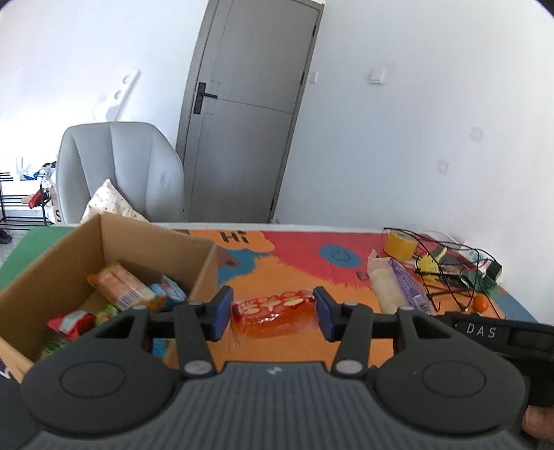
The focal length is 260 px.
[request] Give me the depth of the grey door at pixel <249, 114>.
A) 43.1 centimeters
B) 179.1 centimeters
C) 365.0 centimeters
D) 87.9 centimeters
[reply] B) 179.1 centimeters
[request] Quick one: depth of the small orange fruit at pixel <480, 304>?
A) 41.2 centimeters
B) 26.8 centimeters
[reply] A) 41.2 centimeters
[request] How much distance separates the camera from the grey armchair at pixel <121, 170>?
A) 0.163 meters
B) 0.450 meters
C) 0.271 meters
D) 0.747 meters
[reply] D) 0.747 meters
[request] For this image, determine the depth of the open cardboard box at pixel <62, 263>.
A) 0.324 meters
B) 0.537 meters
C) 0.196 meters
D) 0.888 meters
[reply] C) 0.196 meters
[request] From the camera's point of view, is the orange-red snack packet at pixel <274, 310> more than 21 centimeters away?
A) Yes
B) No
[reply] B) No
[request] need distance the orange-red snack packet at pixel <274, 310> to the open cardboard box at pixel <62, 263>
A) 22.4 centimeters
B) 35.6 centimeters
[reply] A) 22.4 centimeters
